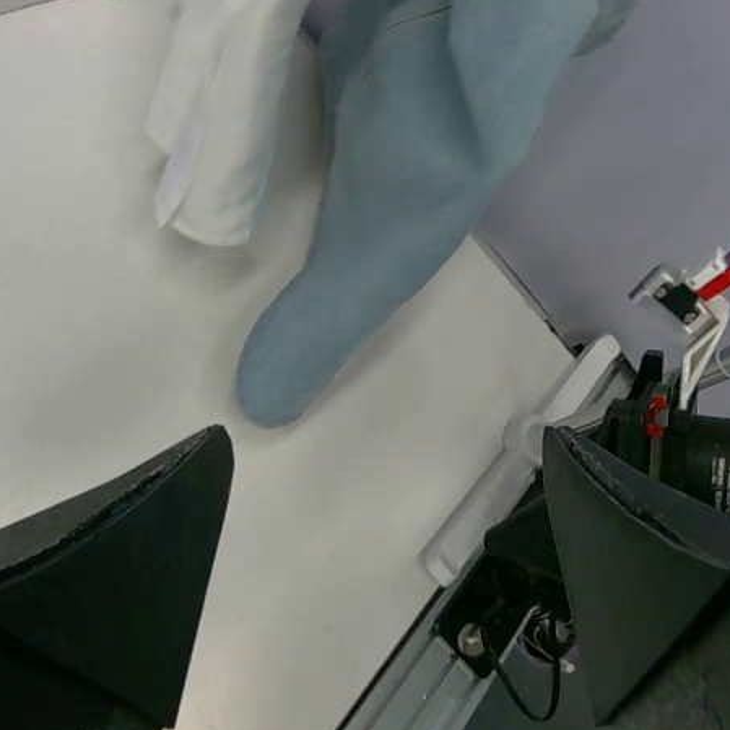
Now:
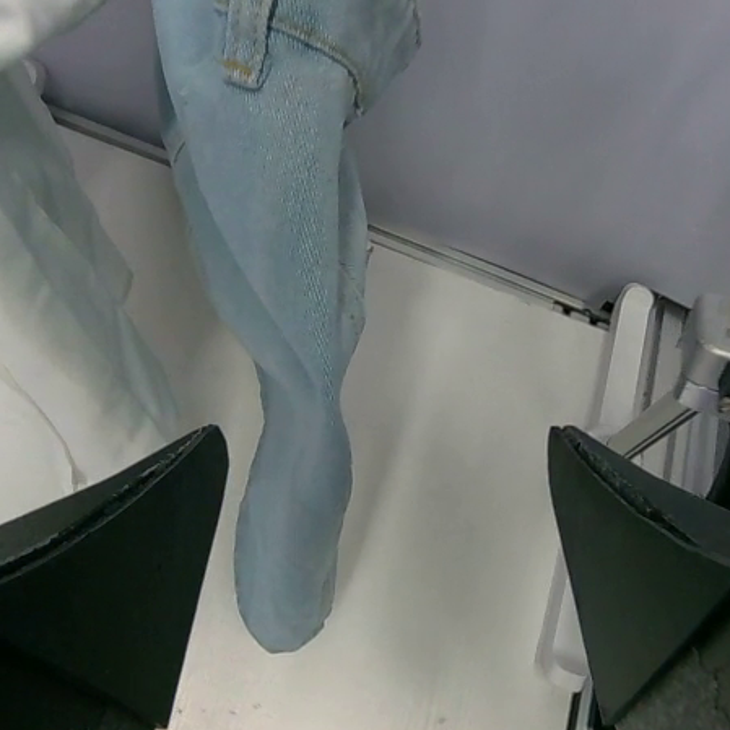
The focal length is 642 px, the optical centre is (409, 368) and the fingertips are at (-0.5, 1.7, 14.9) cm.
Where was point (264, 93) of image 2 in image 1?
out of view
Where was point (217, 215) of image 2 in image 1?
[463, 52]
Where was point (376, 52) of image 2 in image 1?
[609, 18]
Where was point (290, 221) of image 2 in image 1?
[531, 69]
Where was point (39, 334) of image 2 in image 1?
[262, 78]
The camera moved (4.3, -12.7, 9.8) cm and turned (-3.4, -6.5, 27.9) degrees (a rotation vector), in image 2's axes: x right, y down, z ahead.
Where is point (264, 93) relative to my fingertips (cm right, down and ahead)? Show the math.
In image 1: out of view, so can't triangulate
Depth by eye ≈ 17.8 cm
Right of the camera = (x − centre x) × depth / focal length = (264 − 409) × 17.8 / 642 = -4.0 cm
Down from the camera = (y − centre y) × depth / focal length = (93 − 368) × 17.8 / 642 = -7.6 cm
From the fingertips = (right, down, depth) − fingertips = (-4.0, -7.6, 17.8) − (-0.5, 1.7, 14.9) = (-3.5, -9.3, 2.9) cm
If I closed now, would that point be between the fingertips? no
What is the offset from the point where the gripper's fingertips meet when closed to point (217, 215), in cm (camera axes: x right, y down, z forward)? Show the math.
In image 1: (463, 52)
Lens distortion: small
Corrected for the turn = (463, 52) rotated by (3.4, 6.5, -27.9) degrees = (367, -2)
Shift in y = -2 − 215 = -217 px
Pixels from centre = -2 − 368 = -370 px
Depth = (focal length × move down − pixels from centre × move ahead) / shift = (642 × (-12.7) − (-370) × 9.8) / (-217) = (-8153.4 − (-3626)) / (-217) = -4527.4 / (-217) = 20.9 cm
Right of the camera = (x − centre x) × depth / focal length = (217 − 409) × 20.9 / 642 = -6.3 cm
Down from the camera = (y − centre y) × depth / focal length = (215 − 368) × 20.9 / 642 = -5.0 cm
From the fingertips = (right, down, depth) − fingertips = (-6.3, -5.0, 20.9) − (-0.5, 1.7, 14.9) = (-5.8, -6.7, 6.0) cm
If I closed now, would that point be between the fingertips? no
